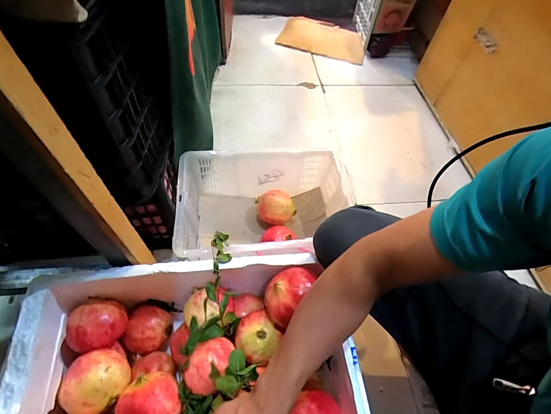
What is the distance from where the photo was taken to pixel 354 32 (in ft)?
5.202

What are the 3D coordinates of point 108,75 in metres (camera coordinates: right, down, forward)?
(-0.216, -0.170, 0.387)

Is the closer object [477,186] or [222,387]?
[477,186]

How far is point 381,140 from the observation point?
119.8 cm

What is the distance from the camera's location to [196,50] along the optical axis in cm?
67.7

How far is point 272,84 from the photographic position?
1.259m

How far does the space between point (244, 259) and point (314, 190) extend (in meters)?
0.416

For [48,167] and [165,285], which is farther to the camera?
[165,285]

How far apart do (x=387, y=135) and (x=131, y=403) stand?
1152 millimetres

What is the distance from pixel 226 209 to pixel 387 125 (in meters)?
0.756

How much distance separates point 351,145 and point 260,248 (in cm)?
70.5

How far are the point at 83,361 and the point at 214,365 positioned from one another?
8.56 inches

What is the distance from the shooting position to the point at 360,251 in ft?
1.268

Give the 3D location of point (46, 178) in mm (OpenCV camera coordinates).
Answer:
(-264, -32, 344)

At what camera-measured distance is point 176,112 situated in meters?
0.605

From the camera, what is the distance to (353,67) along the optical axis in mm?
1394

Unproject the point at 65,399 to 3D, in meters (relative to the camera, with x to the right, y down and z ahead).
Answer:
(-0.329, 0.302, 0.469)

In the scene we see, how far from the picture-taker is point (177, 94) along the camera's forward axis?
0.571m

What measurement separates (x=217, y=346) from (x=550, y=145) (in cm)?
51.6

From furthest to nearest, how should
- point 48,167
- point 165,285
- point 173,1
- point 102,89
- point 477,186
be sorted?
point 165,285 → point 173,1 → point 102,89 → point 48,167 → point 477,186

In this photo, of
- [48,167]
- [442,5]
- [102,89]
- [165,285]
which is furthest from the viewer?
[442,5]

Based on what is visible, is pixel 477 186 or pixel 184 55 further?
pixel 184 55

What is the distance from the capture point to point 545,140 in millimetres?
248
